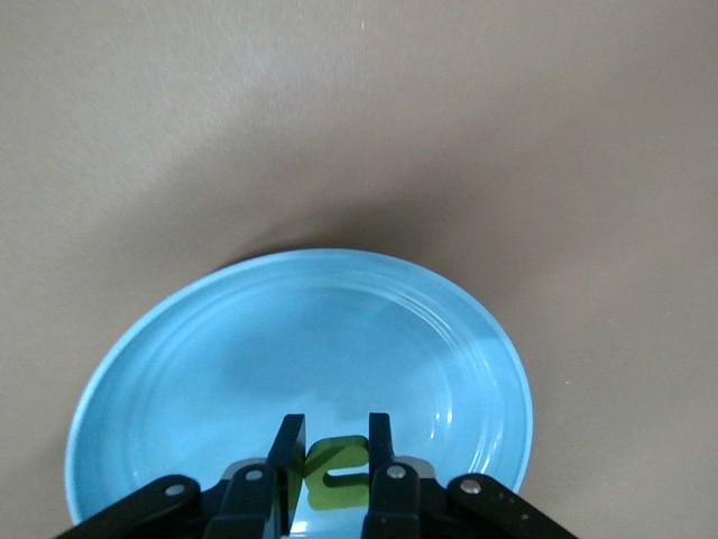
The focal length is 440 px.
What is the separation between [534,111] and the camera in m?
0.187

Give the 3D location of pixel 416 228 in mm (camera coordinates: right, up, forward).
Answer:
(24, 20, 192)

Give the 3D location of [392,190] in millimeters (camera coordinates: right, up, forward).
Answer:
(13, 36, 185)

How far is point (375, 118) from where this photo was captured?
0.175 m

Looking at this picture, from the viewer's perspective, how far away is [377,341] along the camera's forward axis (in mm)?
195

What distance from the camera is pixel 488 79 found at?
18.0 centimetres

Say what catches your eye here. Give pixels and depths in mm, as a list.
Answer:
- blue plate (314, 338): 189 mm

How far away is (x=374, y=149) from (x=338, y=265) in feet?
0.166

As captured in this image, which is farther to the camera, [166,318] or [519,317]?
[519,317]

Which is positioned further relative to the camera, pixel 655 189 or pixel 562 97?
pixel 655 189

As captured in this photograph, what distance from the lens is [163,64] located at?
0.155 meters

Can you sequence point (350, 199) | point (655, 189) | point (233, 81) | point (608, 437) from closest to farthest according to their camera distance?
point (233, 81)
point (350, 199)
point (655, 189)
point (608, 437)

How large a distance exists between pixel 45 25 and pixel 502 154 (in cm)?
17.6

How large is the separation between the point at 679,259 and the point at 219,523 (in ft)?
0.806

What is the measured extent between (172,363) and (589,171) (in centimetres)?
20.3

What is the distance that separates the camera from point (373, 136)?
6.97 inches

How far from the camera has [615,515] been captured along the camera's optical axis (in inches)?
10.70

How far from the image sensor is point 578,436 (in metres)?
0.246
